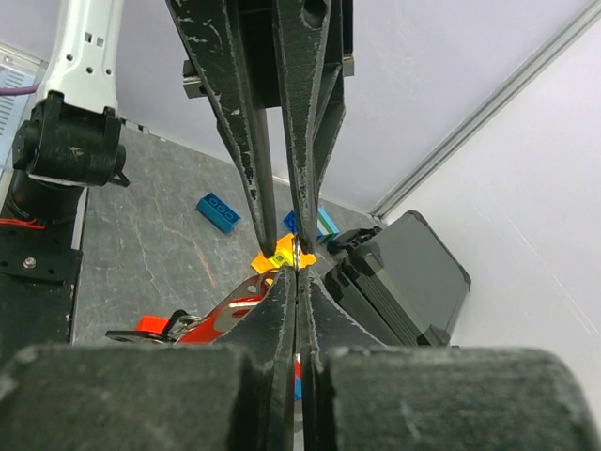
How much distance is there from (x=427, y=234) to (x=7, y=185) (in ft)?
2.35

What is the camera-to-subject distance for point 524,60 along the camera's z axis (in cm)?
85.4

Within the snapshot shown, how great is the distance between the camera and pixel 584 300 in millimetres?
696

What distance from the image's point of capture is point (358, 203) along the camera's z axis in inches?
41.75

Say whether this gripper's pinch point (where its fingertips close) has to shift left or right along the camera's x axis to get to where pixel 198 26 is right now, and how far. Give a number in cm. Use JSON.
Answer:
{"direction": "left", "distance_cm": 3.2}

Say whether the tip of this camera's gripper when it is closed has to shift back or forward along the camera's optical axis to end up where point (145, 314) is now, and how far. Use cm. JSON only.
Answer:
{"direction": "forward", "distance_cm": 30.3}

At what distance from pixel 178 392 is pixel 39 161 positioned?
1.304 feet

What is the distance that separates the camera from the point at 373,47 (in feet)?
2.46

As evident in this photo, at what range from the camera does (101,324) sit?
0.41 metres

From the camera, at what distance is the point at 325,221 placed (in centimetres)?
77.9

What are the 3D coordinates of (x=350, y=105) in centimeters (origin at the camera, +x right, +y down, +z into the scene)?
(10.3, -24.6, 83.3)

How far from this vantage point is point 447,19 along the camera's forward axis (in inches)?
29.27

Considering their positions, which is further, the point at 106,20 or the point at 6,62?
the point at 6,62

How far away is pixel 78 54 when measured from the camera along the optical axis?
14.69 inches

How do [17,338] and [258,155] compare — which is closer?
[258,155]

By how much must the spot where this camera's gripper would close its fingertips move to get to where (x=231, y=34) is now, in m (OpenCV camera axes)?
(-0.022, -0.080, -0.016)

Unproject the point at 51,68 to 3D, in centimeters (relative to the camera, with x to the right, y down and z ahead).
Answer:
(-23.1, -14.6, 37.5)

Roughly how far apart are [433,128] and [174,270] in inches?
26.99

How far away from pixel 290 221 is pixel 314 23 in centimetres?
60.5

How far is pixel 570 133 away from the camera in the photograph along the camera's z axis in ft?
2.55

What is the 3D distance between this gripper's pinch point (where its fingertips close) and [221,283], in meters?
0.42

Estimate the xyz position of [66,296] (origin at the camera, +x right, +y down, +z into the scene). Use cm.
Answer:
(-23.8, 7.2, 41.0)

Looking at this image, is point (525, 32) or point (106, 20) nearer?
point (106, 20)

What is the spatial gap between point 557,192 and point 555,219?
54 millimetres

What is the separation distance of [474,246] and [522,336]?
0.674 ft

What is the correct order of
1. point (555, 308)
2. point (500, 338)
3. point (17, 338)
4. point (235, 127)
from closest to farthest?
point (235, 127) < point (17, 338) < point (555, 308) < point (500, 338)

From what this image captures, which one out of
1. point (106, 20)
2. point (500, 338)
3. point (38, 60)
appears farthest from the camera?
point (500, 338)
